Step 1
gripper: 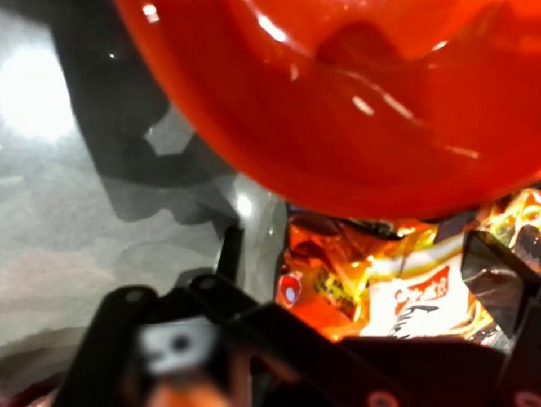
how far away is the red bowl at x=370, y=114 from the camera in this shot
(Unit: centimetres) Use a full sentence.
In this image, the depth of the red bowl at x=370, y=114 is roughly 11.2 cm.
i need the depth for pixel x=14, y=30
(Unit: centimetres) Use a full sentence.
Measured from the camera, pixel x=14, y=30 is 9.7 cm away.
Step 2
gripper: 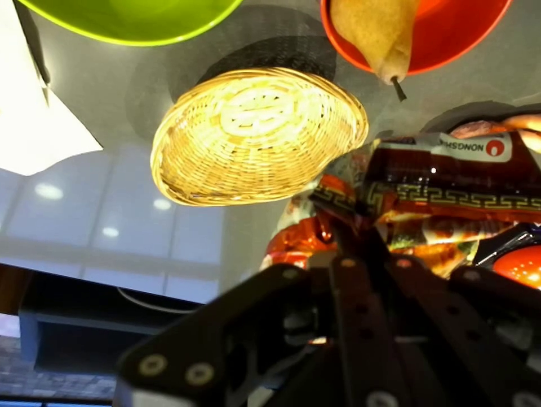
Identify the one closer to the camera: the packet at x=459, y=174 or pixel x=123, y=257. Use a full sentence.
The nearer to the camera, of the packet at x=459, y=174 and pixel x=123, y=257, is the packet at x=459, y=174.
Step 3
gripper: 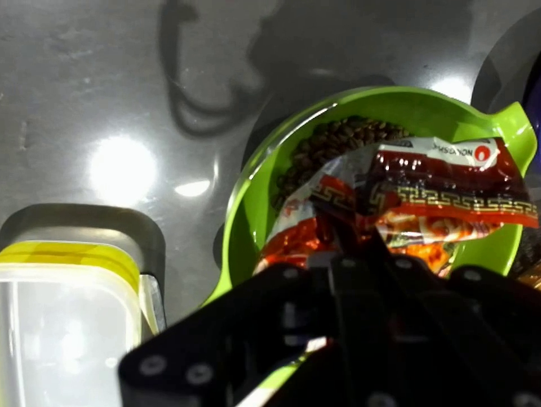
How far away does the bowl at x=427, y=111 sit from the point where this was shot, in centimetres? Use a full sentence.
From where the picture was taken, the bowl at x=427, y=111 is about 25.0 cm away.
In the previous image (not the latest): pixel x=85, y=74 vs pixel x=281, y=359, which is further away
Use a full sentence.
In terms of distance to the camera, between pixel x=85, y=74 and pixel x=281, y=359 the larger belongs to pixel x=85, y=74.
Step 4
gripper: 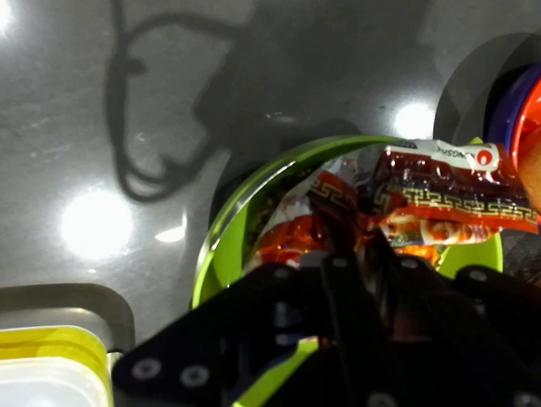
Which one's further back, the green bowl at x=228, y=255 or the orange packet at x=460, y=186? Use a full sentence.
Out of the green bowl at x=228, y=255 and the orange packet at x=460, y=186, the one further from the camera is the green bowl.
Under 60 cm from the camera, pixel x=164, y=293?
yes
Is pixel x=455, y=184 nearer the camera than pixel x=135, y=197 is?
yes
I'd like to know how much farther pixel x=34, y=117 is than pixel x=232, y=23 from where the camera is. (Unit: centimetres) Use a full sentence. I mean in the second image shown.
Relative to pixel x=232, y=23, pixel x=34, y=117 is further back by 8.2 cm.
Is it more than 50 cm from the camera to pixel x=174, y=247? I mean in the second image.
yes
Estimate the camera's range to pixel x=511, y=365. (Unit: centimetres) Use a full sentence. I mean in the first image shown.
Pixel x=511, y=365 appears at a camera distance of 7.6 cm.
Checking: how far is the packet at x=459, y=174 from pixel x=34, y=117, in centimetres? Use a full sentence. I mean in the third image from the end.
Measured in 3D, the distance from the packet at x=459, y=174 to pixel x=34, y=117 is 44.7 cm.
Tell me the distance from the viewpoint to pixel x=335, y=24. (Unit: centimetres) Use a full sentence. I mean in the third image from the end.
From where the picture was taken, pixel x=335, y=24 is about 31.0 cm away.
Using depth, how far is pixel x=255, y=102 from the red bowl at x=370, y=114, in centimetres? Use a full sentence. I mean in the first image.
The Euclidean distance from pixel x=255, y=102 to the red bowl at x=370, y=114 measures 3.6 cm.
